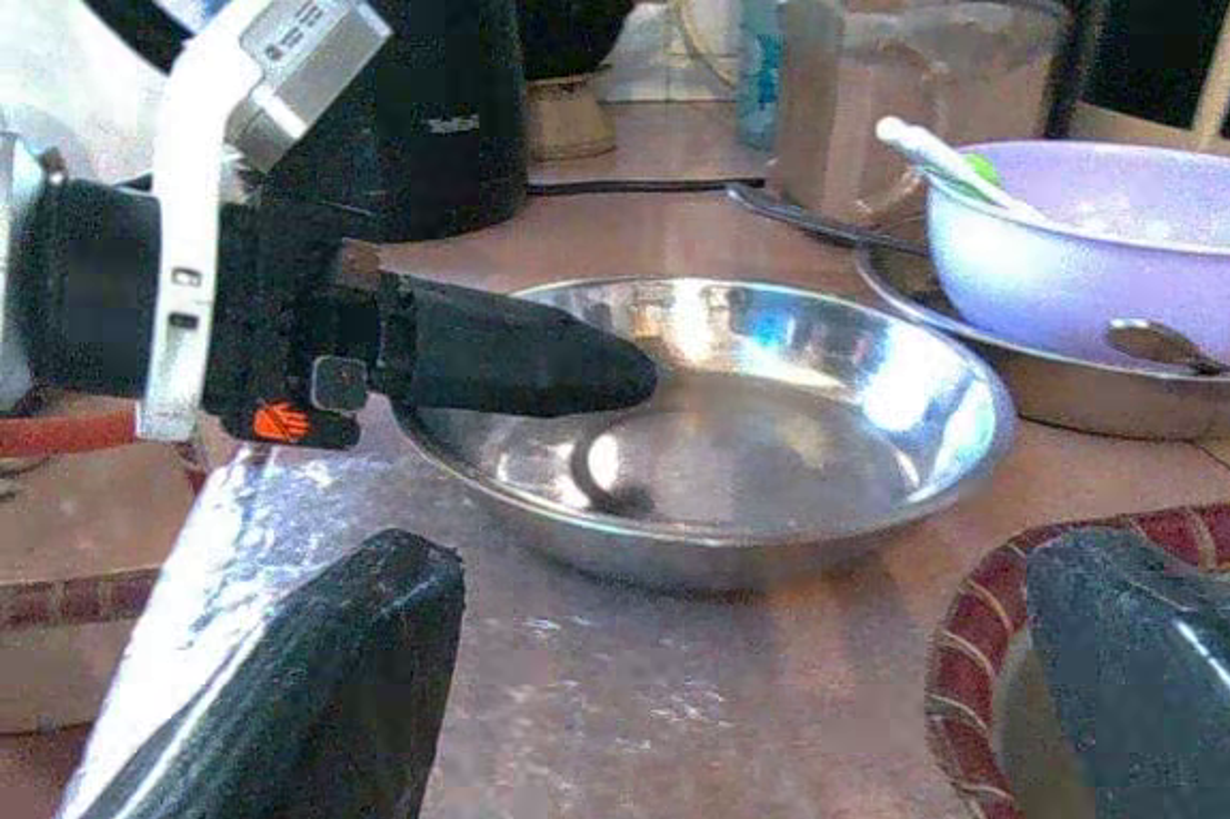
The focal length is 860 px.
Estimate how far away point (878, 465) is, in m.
0.247
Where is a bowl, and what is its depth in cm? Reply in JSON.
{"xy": [816, 422], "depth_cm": 26.7}
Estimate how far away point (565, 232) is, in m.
0.453
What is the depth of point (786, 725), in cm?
16.9
